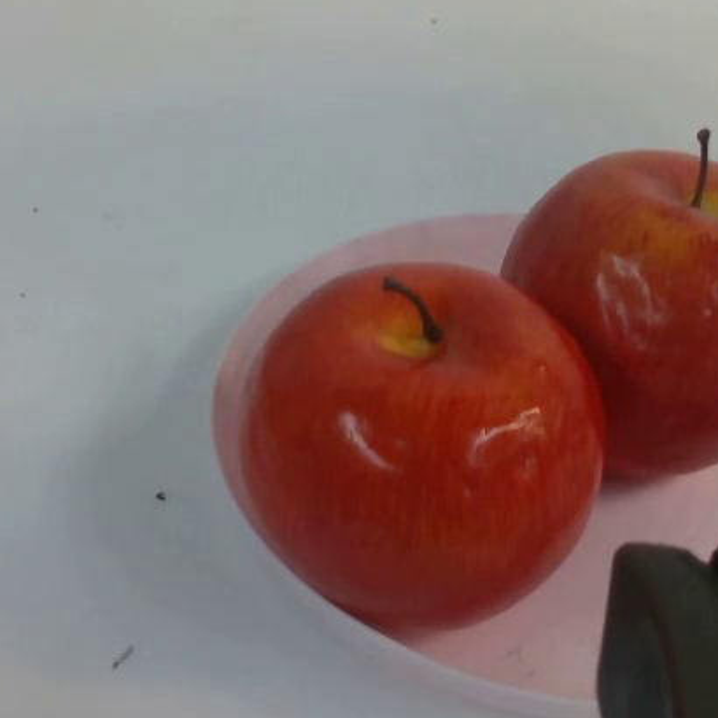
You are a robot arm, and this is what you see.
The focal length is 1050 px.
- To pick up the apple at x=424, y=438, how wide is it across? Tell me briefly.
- A gripper closing on the apple at x=424, y=438 needs an opening of about 7.6 cm.
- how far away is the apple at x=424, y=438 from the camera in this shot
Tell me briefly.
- From where the picture was taken, the apple at x=424, y=438 is about 20.1 cm away.
